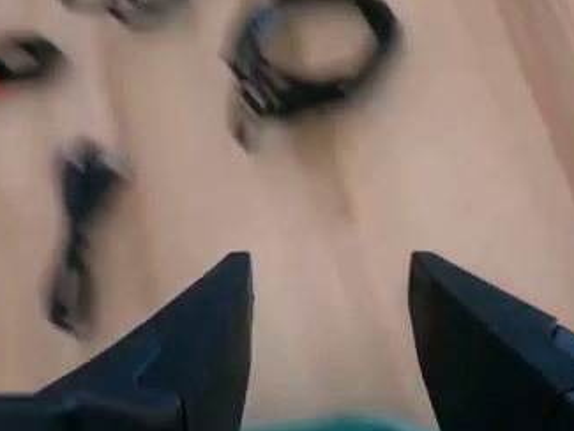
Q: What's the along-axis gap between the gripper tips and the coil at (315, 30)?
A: 266 mm
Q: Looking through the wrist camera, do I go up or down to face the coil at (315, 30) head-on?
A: up
